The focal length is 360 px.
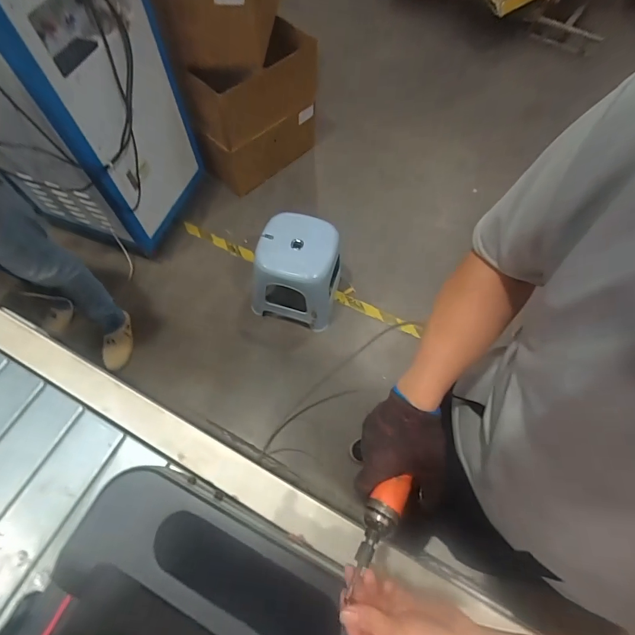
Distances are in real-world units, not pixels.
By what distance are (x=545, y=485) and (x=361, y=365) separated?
1197 mm

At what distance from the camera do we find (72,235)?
163.8 centimetres

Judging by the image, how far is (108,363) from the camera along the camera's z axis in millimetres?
1421

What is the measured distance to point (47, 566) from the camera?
0.58 metres

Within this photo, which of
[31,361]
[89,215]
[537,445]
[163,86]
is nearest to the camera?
[537,445]

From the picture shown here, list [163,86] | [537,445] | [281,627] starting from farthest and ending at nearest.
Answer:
1. [163,86]
2. [281,627]
3. [537,445]

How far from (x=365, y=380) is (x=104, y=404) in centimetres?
104.6

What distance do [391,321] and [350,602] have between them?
1.31 meters

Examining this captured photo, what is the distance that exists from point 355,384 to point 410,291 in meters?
0.58

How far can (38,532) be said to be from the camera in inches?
23.76

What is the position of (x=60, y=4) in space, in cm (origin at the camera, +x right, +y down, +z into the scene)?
(-66.9, -81.2, 88.1)

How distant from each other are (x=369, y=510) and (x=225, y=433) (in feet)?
3.56

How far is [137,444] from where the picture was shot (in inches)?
26.07

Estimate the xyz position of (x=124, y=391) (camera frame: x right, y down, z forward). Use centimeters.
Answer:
(-37.7, 14.4, 69.3)

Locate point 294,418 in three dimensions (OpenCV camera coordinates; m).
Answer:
(-0.100, 0.407, 1.484)

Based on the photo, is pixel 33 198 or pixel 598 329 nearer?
pixel 598 329

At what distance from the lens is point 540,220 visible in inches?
12.51

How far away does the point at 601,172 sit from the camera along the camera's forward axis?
0.812ft

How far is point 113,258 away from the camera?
172.9 centimetres

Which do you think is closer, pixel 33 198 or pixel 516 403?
pixel 516 403

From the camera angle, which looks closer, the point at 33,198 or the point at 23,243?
the point at 23,243

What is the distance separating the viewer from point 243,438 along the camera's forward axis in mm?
1425

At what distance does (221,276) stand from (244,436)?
34.60 inches
